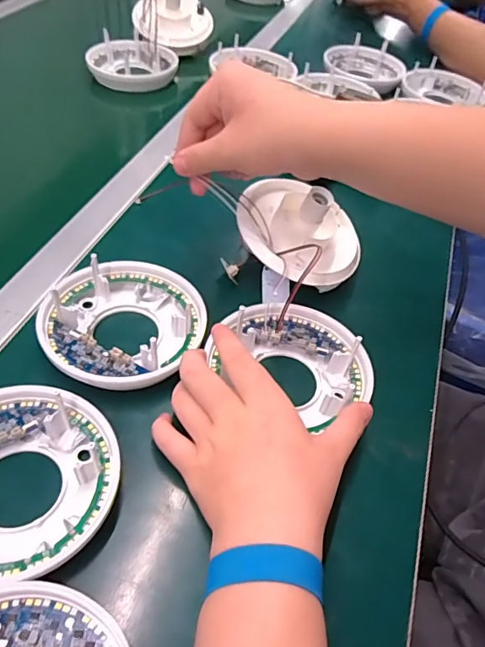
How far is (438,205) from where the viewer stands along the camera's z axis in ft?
1.24

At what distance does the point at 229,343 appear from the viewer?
0.33 meters

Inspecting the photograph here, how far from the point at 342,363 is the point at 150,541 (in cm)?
20.8

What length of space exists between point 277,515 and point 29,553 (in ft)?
0.49

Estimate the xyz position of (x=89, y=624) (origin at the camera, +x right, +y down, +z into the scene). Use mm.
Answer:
(-84, 165, 245)

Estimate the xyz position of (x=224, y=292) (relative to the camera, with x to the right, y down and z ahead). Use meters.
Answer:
(-0.017, -0.028, 0.463)

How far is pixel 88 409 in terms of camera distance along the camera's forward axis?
33.1 cm

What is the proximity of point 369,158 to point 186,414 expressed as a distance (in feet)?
0.75

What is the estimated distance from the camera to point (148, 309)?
424 millimetres

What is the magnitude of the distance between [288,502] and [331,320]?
0.642 ft

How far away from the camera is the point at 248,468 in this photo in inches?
10.78

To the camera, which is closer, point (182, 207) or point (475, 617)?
point (475, 617)

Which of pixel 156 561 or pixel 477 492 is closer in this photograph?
pixel 156 561

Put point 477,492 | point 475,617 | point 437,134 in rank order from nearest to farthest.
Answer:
point 437,134, point 475,617, point 477,492

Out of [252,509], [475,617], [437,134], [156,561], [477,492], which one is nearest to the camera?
[252,509]

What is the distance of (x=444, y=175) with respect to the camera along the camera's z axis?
0.36 metres

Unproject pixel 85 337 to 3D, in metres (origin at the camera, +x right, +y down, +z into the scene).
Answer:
(-0.126, 0.012, 0.382)

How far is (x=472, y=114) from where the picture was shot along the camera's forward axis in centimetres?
34.9

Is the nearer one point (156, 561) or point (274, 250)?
point (156, 561)

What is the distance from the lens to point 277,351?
1.339 ft

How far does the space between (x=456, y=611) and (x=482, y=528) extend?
0.08 meters

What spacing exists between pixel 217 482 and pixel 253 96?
270mm

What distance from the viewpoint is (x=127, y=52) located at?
79.2cm
